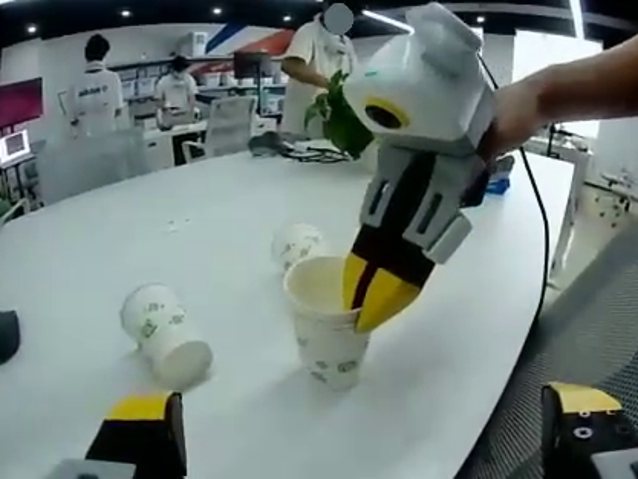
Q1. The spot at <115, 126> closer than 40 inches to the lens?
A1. No.

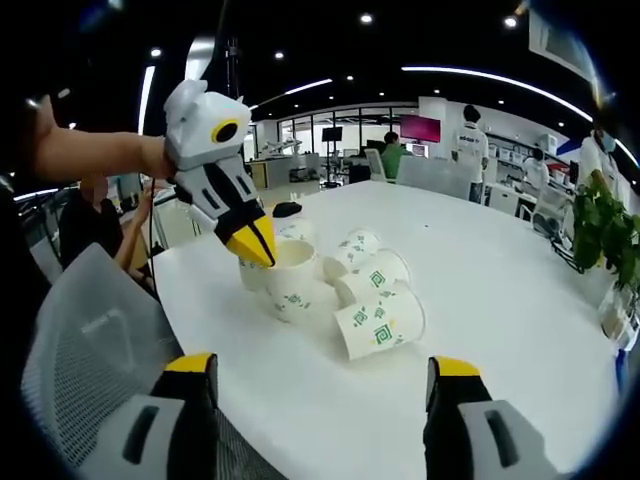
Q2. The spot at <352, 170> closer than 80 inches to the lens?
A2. No.

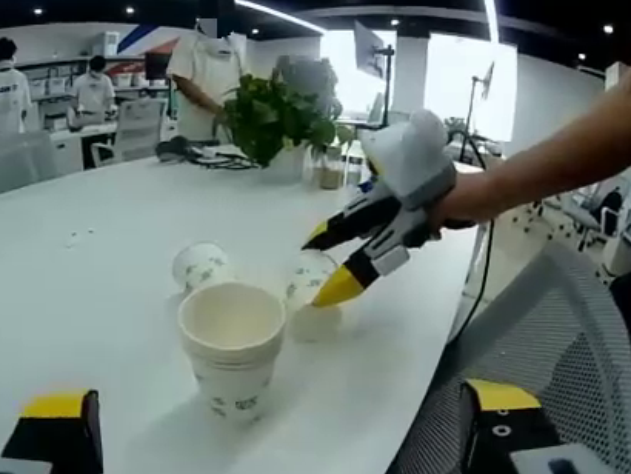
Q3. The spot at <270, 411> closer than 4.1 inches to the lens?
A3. No.

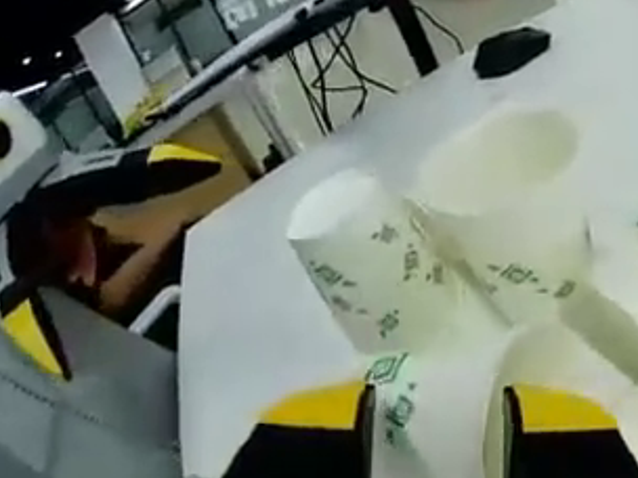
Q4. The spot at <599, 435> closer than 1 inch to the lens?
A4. No.

